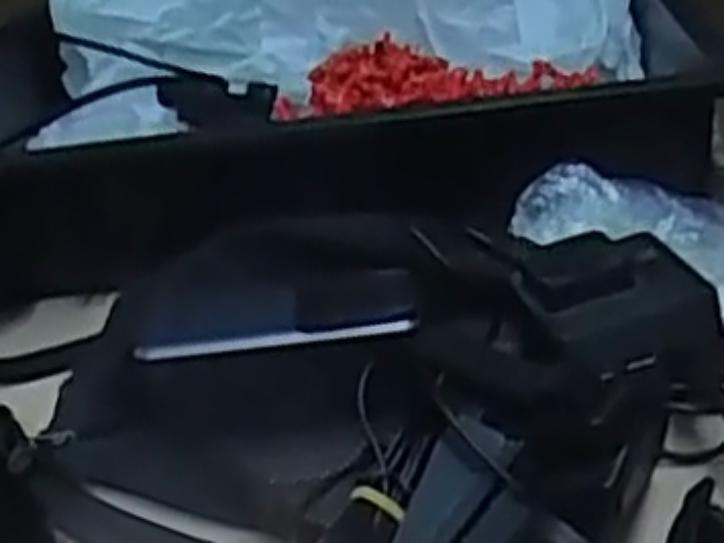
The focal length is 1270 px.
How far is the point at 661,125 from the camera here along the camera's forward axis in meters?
0.637

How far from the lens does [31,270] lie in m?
0.706

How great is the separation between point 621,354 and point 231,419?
0.567 feet

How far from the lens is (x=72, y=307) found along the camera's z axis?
2.325ft

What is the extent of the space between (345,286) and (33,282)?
207 millimetres

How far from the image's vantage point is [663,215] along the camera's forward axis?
0.631 meters

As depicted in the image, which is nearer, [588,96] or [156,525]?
[156,525]

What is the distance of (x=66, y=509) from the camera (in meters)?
0.535

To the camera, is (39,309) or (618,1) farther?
(618,1)

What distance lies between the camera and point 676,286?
0.542m

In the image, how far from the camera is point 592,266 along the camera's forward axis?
1.828ft

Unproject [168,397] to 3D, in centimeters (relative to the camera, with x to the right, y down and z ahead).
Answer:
(-8.7, 5.6, 56.9)

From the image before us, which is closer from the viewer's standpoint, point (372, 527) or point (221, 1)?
point (372, 527)

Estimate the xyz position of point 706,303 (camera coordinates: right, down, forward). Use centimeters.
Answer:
(14.2, 1.3, 53.7)

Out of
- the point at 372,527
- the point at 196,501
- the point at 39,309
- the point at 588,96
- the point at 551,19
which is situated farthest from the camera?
the point at 551,19

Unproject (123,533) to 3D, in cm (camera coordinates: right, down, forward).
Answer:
(-9.8, 10.8, 52.3)

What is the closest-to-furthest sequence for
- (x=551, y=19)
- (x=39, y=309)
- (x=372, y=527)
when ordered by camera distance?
(x=372, y=527)
(x=39, y=309)
(x=551, y=19)

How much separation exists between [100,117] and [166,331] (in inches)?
15.38

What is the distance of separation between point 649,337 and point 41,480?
26.3 centimetres

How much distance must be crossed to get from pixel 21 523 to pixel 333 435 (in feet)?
0.462

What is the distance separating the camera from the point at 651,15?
788 millimetres

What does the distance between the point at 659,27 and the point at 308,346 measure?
0.367 meters

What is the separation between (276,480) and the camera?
21.57 inches
